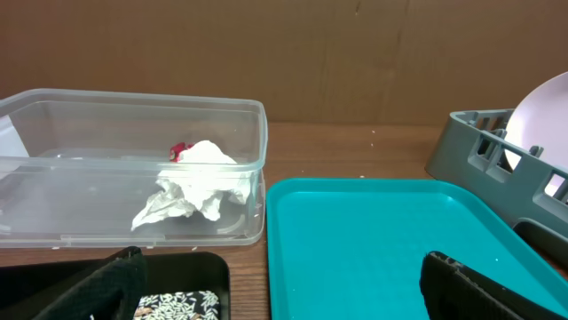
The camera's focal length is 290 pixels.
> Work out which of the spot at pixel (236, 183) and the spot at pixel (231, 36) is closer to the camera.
The spot at pixel (236, 183)
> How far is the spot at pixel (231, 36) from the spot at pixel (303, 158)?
Approximately 0.260 m
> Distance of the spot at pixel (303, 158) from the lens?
Approximately 0.496 m
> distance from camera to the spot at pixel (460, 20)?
Approximately 0.564 m
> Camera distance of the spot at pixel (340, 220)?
Approximately 0.361 m
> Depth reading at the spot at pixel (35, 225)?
Approximately 0.291 m
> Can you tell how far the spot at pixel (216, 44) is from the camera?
Approximately 0.530 m
